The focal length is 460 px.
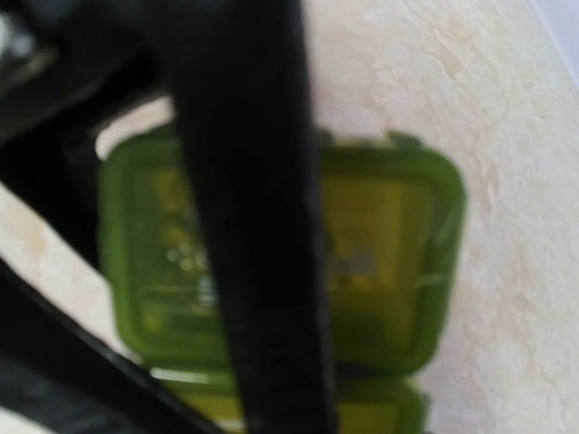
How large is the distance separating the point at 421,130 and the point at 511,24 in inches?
9.06

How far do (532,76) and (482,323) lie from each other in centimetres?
27.5

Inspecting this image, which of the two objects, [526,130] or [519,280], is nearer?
[519,280]

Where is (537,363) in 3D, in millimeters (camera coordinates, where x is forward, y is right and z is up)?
(292, 178, -102)

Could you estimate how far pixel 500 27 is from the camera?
431 millimetres

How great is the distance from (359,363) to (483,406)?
0.855 ft

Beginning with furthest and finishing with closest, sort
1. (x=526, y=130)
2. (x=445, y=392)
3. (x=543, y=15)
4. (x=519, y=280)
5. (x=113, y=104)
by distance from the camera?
(x=543, y=15), (x=526, y=130), (x=519, y=280), (x=445, y=392), (x=113, y=104)

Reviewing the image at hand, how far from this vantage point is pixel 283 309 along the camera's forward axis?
38mm

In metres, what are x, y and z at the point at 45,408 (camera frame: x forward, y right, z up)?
(0.044, -0.025, -0.020)

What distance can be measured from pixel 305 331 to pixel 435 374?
0.253 metres

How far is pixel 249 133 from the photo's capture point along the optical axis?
3.0 cm

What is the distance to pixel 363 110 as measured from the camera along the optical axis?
1.040 ft

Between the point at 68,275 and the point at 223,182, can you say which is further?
the point at 68,275

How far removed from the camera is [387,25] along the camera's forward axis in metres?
0.363

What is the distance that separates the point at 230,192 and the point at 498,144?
1.236 ft

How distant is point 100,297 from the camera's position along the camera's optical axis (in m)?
0.215

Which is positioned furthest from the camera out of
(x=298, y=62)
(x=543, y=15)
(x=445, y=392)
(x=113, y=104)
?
(x=543, y=15)

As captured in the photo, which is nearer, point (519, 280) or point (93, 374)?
point (93, 374)

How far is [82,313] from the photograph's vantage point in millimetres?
209

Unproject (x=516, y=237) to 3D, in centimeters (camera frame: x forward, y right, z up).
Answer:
(32.6, 17.4, -1.5)

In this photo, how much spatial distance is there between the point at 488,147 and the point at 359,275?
1.127 feet

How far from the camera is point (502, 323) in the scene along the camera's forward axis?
293mm

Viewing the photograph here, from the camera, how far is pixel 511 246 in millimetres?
321
